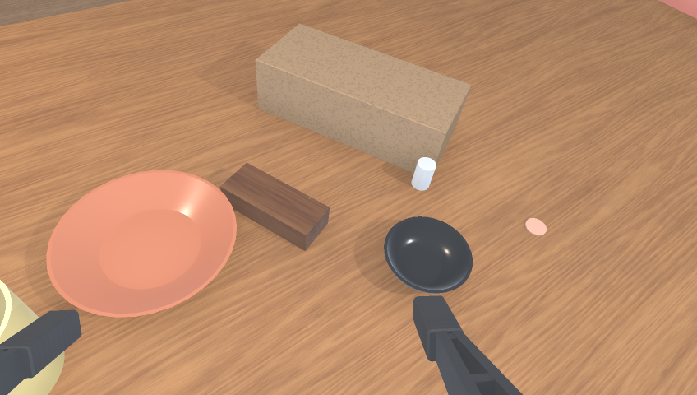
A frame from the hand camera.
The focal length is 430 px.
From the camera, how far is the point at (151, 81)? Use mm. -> It's about 546 millimetres away.
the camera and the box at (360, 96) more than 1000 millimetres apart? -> No.
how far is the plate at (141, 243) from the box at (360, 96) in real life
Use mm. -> Estimated: 256 millimetres.
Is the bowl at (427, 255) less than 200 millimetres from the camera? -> No.
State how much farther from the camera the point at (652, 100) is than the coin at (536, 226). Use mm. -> 179 millimetres farther.
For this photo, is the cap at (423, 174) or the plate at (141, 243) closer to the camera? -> The plate, it seems.
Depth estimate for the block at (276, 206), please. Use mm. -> Around 406 millimetres.
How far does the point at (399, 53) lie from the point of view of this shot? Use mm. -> That's 646 millimetres.
